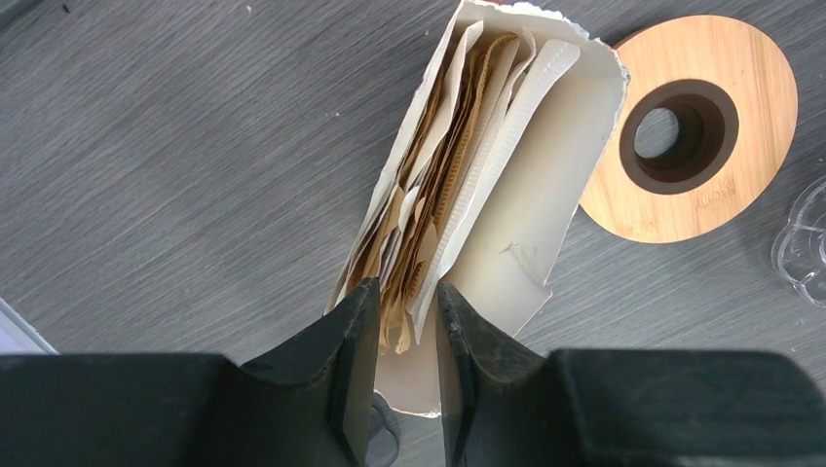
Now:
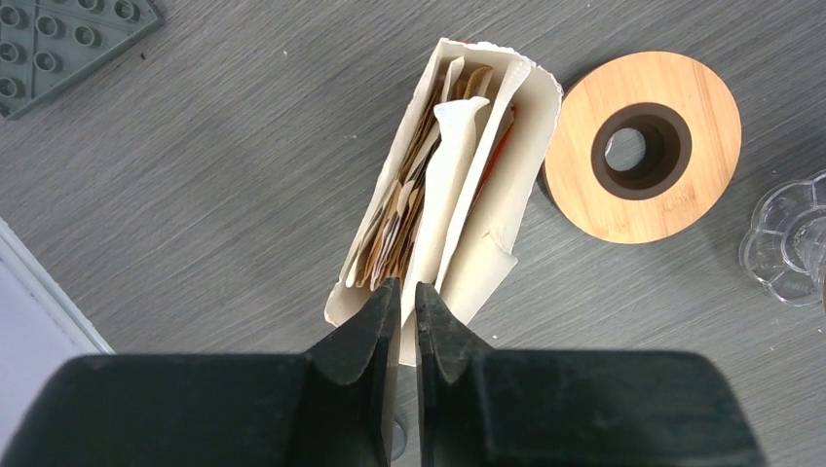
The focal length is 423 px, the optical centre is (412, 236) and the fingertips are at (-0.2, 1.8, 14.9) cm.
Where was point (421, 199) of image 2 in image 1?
[428, 212]
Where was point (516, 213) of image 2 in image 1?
[553, 232]
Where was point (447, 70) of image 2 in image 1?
[461, 38]
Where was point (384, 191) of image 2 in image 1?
[382, 197]
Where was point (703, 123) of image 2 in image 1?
[755, 105]
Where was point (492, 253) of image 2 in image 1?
[516, 276]
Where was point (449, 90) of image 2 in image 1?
[463, 65]
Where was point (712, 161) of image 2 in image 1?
[759, 151]
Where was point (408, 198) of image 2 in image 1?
[413, 210]
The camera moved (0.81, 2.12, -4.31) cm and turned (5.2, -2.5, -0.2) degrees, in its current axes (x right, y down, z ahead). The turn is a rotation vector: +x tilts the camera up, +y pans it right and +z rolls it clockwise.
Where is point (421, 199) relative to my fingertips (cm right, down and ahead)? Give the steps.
Same point in image 1: (428, 212)
Lens distortion: small
Corrected for the turn = (428, 212) rotated by (-5.2, 2.5, 0.2) degrees = (447, 251)
Shift in y = 251 - 199 = 52 px
Pixels from centre = 251 - 236 = 15 px
Depth = (focal length × move down - pixels from centre × move ahead) / shift = (423 × 2.12 - 15 × (-4.31)) / 52 = (896.76 - (-64.65)) / 52 = 961.41 / 52 = 18.5 cm
Right of the camera = (x - centre x) × depth / focal length = (421 - 412) × 18.5 / 423 = 0.4 cm
Down from the camera = (y - centre y) × depth / focal length = (199 - 236) × 18.5 / 423 = -1.6 cm
From the fingertips = (right, down, depth) - fingertips = (0.4, -1.6, 18.5) - (-0.2, 1.8, 14.9) = (0.6, -3.4, 3.6) cm
If I closed now, would that point be between the fingertips? no
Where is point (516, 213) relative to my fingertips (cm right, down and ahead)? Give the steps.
Same point in image 1: (553, 232)
Lens distortion: small
Corrected for the turn = (553, 232) rotated by (-5.2, 2.5, 0.2) degrees = (574, 271)
Shift in x = 574 - 516 = 58 px
Pixels from centre = 574 - 412 = 162 px
Depth = (focal length × move right - pixels from centre × move ahead) / shift = (423 × 0.81 - 162 × (-4.31)) / 58 = (342.63 - (-698.22)) / 58 = 1040.85 / 58 = 17.9 cm
Right of the camera = (x - centre x) × depth / focal length = (516 - 412) × 17.9 / 423 = 4.4 cm
Down from the camera = (y - centre y) × depth / focal length = (213 - 236) × 17.9 / 423 = -1.0 cm
From the fingertips = (right, down, depth) - fingertips = (4.4, -1.0, 17.9) - (-0.2, 1.8, 14.9) = (4.6, -2.8, 3.0) cm
If I closed now, would that point be between the fingertips? no
